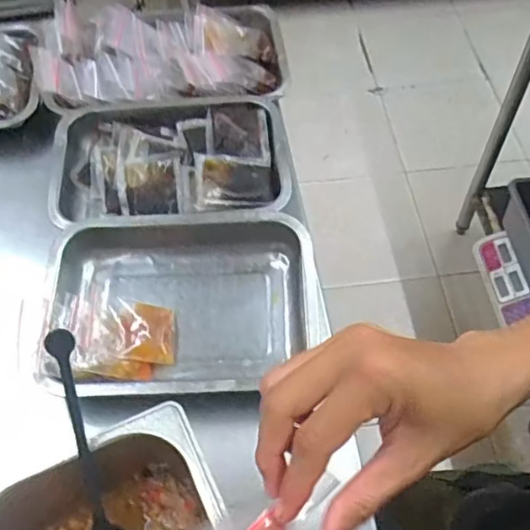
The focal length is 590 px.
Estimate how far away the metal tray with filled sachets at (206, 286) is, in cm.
58.0
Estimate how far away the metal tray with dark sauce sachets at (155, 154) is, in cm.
67.7
